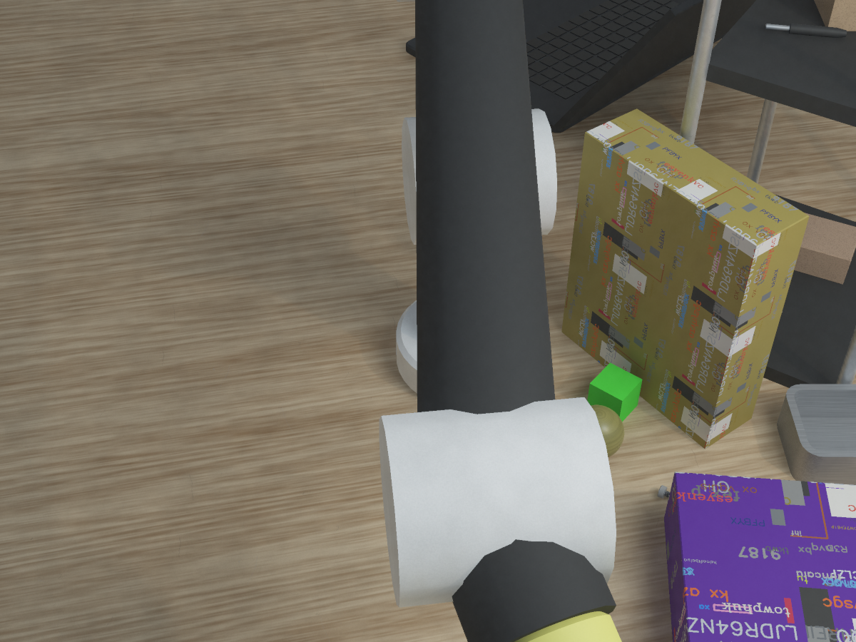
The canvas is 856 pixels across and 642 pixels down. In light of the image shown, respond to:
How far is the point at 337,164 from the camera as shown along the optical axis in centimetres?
122.5

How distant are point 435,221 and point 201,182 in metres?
0.597

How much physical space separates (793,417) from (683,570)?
0.194 meters

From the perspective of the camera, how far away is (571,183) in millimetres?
1204

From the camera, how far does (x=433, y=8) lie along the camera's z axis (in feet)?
2.476

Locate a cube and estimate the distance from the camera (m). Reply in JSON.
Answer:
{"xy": [615, 390], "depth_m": 0.950}

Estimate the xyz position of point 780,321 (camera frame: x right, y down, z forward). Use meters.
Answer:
(0.307, 0.000, 1.036)

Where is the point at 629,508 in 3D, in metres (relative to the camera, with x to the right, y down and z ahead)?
(0.153, 0.142, 0.901)

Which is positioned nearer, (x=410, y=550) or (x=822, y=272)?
(x=410, y=550)

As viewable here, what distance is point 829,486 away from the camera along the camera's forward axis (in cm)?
84.7

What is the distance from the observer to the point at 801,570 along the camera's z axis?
0.795 meters

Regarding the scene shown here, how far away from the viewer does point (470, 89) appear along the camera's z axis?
27.56 inches

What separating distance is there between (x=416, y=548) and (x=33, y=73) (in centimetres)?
99.9

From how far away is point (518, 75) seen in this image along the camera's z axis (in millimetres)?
725

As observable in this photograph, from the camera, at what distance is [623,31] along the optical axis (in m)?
1.404

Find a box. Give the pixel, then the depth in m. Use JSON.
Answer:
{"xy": [678, 272], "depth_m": 0.880}

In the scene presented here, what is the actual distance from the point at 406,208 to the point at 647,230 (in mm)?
183

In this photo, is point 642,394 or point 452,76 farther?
point 642,394

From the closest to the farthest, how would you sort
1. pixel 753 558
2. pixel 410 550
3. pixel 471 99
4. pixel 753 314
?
pixel 410 550
pixel 471 99
pixel 753 558
pixel 753 314
